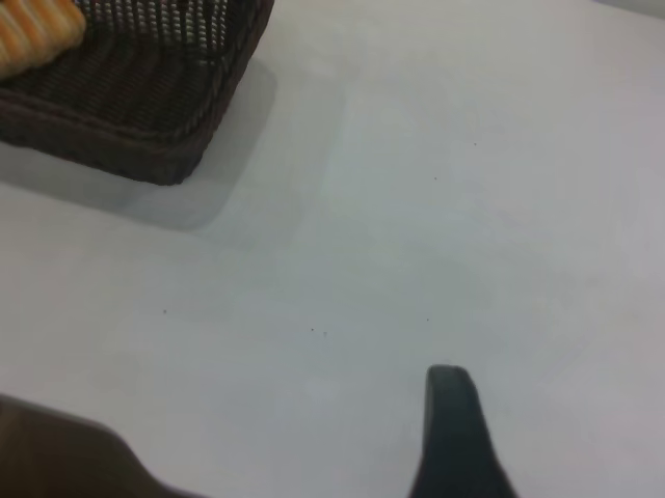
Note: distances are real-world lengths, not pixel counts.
The Euclidean distance from the spot at column 617, row 365 to the spot at column 382, row 40 measures 37 cm.
The distance between the lens and the spot at column 338, row 379 is 45 cm.
The picture puts the spot at column 214, row 36 at a depth of 57 cm.
The z-distance from the camera to the spot at column 144, row 398 is 43 cm.
The 3D distance between the spot at column 586, row 365 and the spot at column 338, row 379 comes to 19 cm.
Looking through the camera, the spot at column 586, row 365 is about 47 cm away.
